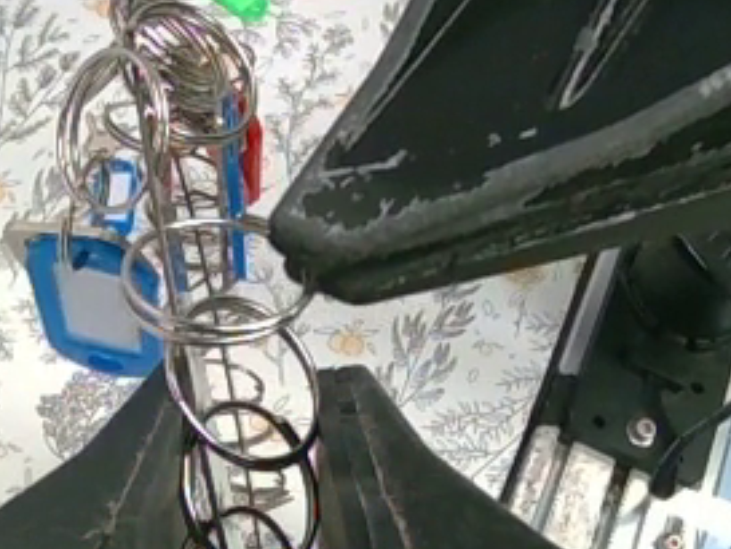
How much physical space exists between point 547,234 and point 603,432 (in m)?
0.409

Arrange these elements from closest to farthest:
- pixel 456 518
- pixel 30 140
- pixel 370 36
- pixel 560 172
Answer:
pixel 456 518
pixel 560 172
pixel 30 140
pixel 370 36

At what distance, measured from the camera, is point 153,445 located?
0.345 ft

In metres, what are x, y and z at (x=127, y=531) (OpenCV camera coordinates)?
(-0.019, 0.021, 0.083)

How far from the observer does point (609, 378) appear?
0.529 metres

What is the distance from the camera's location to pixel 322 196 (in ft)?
0.401

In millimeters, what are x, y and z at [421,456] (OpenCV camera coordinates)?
(6, 18, 107)

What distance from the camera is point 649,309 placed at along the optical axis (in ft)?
1.757

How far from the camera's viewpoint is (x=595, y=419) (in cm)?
52.0

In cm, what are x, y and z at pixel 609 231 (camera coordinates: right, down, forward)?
(2.9, -0.5, 12.9)

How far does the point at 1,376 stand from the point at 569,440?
277 millimetres

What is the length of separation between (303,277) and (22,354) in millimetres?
403

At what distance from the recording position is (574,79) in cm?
12.6

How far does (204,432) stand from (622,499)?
430mm

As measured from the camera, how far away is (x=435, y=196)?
0.119 m

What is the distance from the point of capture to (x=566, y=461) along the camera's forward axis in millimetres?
517

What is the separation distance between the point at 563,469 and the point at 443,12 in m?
0.410

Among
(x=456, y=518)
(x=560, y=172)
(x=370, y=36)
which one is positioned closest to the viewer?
(x=456, y=518)

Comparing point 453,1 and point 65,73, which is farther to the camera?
point 65,73

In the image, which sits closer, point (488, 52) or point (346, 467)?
point (346, 467)

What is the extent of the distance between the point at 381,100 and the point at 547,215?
25mm

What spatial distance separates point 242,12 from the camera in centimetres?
61.1
